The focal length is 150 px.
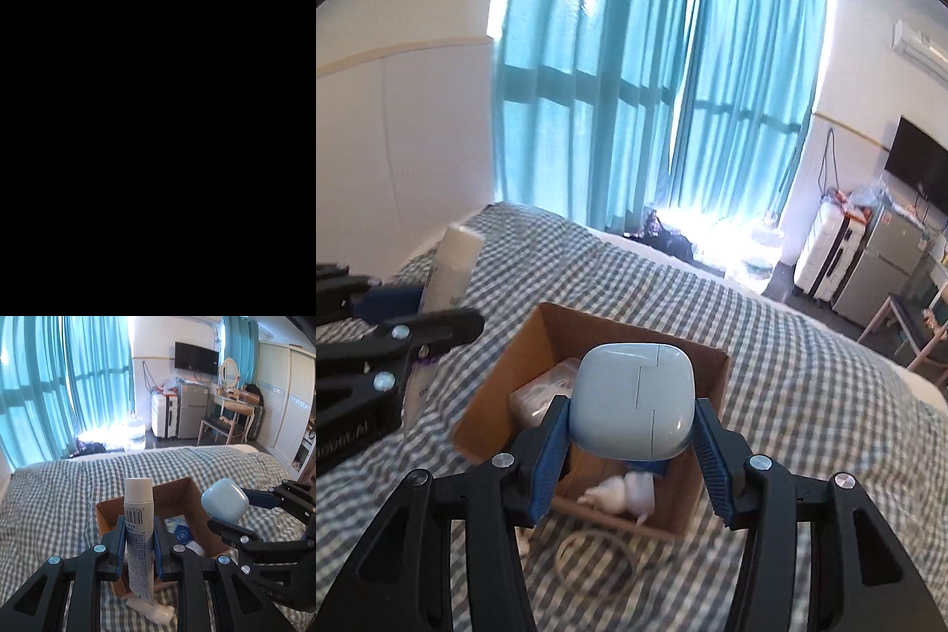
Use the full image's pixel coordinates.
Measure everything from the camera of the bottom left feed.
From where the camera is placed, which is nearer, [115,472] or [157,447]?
[115,472]

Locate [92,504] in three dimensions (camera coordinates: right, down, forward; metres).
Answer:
(-0.182, 0.086, 0.385)

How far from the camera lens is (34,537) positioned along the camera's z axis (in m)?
0.265

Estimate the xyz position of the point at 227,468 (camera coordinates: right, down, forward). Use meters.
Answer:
(0.219, -0.020, 0.437)

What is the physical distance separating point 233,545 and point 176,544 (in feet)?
0.197

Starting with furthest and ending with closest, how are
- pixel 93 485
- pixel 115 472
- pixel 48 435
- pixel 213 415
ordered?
pixel 213 415
pixel 48 435
pixel 115 472
pixel 93 485

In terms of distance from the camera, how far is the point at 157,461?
20.62 inches

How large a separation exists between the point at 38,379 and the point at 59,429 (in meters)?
0.633

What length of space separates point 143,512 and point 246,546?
0.082 metres

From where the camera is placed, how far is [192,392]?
1.689m

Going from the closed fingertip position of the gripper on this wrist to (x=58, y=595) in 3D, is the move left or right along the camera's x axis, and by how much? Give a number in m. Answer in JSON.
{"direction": "left", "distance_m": 0.024}

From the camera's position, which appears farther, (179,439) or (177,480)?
(179,439)

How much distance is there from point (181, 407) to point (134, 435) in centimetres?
72.2

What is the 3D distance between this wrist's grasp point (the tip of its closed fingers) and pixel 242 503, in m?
0.106

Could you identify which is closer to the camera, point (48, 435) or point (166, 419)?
point (48, 435)

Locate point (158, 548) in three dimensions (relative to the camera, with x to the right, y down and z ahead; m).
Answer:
(0.001, 0.043, 0.080)

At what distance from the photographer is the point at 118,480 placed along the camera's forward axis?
0.463 metres

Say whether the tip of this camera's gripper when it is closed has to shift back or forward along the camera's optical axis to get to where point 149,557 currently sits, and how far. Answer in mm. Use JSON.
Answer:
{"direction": "back", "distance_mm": 31}

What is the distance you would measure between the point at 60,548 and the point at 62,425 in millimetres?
1565

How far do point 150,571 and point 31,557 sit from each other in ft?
1.209

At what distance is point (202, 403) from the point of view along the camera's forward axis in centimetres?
181.4

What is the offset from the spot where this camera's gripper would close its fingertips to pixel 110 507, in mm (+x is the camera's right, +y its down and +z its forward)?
(-79, 27, 165)

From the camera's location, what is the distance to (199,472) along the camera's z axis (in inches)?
17.92

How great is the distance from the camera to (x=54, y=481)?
43.0 centimetres

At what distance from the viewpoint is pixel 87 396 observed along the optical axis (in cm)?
177.8

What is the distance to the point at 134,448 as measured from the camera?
1.739m

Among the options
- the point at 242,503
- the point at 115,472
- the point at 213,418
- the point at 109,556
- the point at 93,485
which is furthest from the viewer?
the point at 213,418
